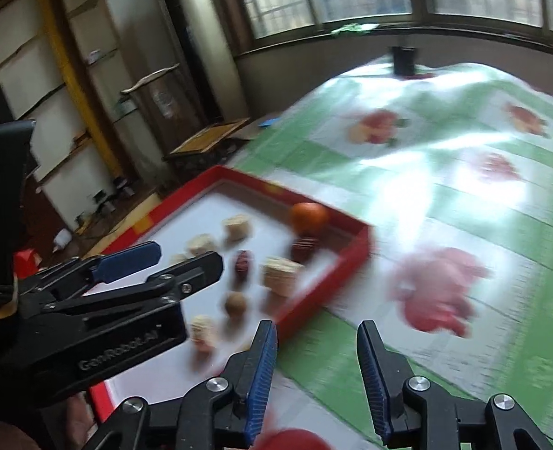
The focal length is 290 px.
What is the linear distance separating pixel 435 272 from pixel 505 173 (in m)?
0.188

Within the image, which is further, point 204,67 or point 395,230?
point 204,67

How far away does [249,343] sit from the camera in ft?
0.658

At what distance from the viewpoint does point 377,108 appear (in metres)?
0.406

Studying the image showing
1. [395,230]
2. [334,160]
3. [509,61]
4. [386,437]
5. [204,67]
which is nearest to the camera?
[386,437]

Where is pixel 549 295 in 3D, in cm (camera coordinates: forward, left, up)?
(14.3, -21.2, -4.9)

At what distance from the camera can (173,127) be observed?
5.481 feet

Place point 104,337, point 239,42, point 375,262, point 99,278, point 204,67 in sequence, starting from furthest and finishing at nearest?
point 239,42
point 204,67
point 375,262
point 99,278
point 104,337

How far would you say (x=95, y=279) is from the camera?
165 mm

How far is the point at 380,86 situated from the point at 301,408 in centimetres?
49.3

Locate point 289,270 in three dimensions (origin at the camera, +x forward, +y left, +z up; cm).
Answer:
(21.4, -0.9, -3.4)

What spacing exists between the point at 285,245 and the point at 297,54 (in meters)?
1.663

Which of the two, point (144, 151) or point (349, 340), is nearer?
point (349, 340)

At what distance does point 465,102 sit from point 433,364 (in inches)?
16.98

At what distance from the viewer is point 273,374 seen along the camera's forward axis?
183 mm

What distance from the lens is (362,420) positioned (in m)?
0.139

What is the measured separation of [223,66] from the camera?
175.4 centimetres

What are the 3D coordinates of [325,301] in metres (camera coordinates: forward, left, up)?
(0.213, -0.037, -0.058)

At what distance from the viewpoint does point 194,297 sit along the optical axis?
25.2 centimetres

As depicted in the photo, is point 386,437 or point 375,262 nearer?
point 386,437

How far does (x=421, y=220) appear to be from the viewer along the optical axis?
0.250 m

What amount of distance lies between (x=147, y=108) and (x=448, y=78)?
1612mm

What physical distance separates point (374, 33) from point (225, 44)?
1.056m
